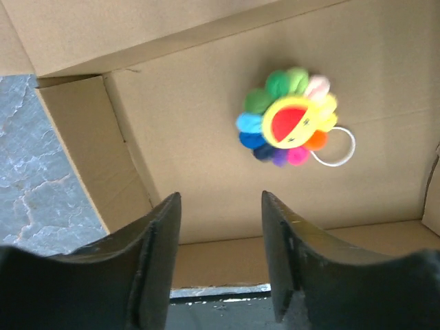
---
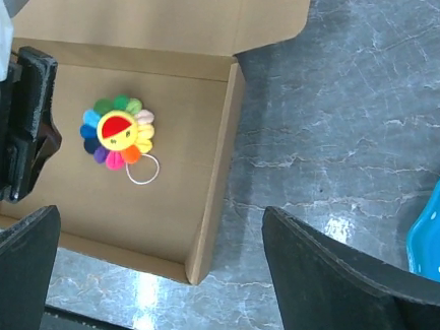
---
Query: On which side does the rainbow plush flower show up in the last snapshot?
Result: left
